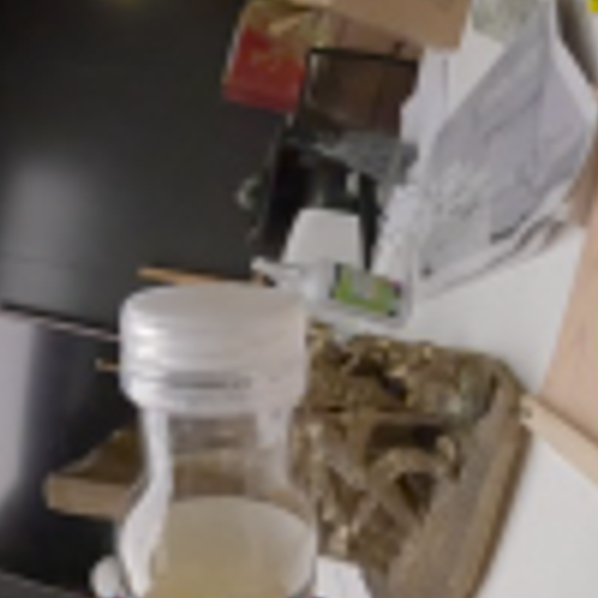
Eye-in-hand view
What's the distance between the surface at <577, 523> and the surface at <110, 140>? 2.46 meters.
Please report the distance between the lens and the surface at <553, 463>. 0.34 meters.
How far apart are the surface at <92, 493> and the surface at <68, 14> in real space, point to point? 2.65 meters.
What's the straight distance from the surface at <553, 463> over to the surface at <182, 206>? 2.23 meters.
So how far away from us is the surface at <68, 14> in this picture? 2.24 meters.
